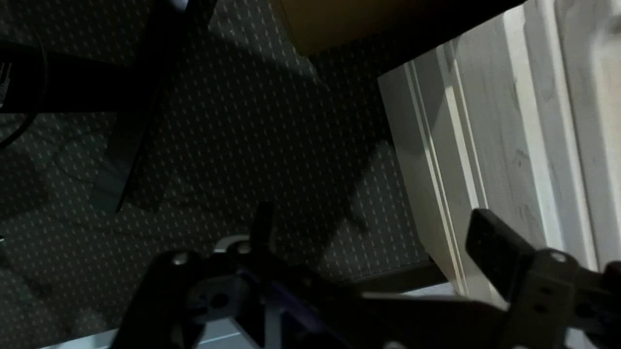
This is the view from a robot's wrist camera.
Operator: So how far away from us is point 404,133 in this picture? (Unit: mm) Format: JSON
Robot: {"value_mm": 654}
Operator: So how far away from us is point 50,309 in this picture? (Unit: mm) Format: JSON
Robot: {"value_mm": 1017}
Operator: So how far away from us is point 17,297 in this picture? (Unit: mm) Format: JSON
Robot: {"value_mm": 1013}
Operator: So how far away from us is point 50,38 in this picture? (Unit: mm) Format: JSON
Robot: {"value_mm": 864}
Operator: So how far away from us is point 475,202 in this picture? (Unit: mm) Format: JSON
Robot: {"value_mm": 392}
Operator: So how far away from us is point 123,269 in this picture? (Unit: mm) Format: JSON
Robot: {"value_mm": 986}
